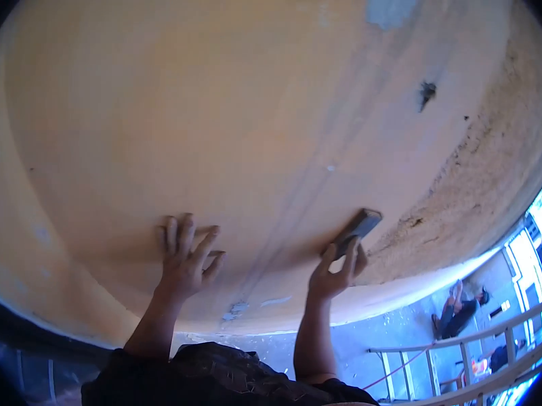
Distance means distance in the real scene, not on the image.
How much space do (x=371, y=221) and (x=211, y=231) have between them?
243 millimetres

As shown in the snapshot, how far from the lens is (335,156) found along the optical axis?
22.0 centimetres

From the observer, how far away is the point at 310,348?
1.200 feet

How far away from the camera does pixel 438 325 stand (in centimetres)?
181.3

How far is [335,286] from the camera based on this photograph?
333 mm

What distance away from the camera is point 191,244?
11.11 inches

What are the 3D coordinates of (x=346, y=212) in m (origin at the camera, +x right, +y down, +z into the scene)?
(0.113, 0.014, 0.300)

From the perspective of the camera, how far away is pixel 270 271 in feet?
1.388

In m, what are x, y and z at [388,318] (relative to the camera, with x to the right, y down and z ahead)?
(1.297, 1.291, 1.769)

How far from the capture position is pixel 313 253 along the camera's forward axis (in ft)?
1.250

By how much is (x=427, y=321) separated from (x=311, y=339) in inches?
108.53

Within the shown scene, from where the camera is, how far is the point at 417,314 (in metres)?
1.866

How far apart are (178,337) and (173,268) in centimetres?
133.2

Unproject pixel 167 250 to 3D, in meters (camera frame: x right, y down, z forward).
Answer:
(-0.159, 0.073, 0.286)

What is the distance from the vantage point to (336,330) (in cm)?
156.2

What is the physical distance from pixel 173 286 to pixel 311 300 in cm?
25.0

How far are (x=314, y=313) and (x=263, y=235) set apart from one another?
20.0cm
